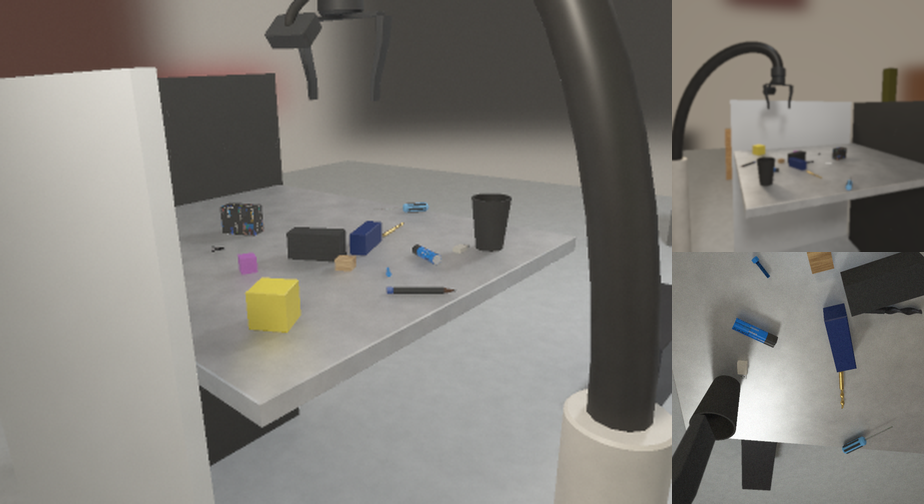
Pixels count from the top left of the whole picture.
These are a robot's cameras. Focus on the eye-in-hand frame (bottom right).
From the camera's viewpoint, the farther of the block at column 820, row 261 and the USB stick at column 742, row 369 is the USB stick.
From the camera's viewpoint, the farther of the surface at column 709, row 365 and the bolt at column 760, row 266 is the surface at column 709, row 365.
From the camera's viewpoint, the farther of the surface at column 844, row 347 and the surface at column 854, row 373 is the surface at column 854, row 373.
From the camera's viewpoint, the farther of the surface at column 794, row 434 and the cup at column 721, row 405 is the surface at column 794, row 434.
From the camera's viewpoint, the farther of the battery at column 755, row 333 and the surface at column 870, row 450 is the surface at column 870, row 450.
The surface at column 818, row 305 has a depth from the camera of 37.9 cm.
